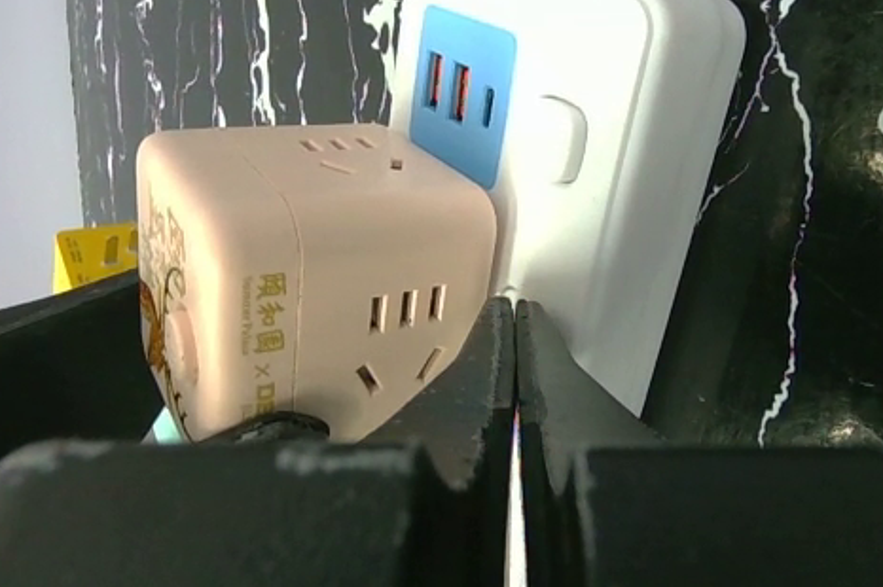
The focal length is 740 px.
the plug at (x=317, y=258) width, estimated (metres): 0.070
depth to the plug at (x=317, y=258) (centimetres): 12.8
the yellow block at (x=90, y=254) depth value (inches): 16.3
